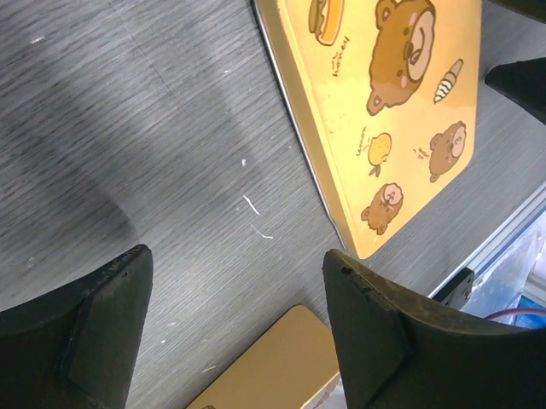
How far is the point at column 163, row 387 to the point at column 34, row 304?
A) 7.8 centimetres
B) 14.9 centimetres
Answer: B
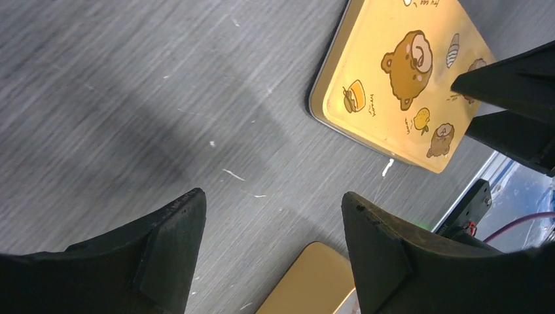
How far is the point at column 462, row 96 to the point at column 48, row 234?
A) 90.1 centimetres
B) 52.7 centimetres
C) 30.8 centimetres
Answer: C
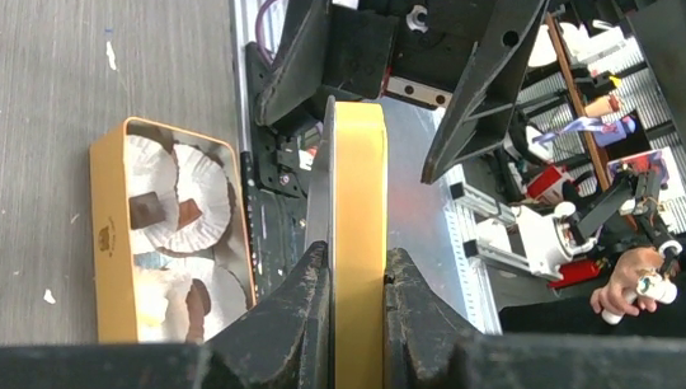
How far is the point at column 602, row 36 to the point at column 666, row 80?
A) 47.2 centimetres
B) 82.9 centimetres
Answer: B
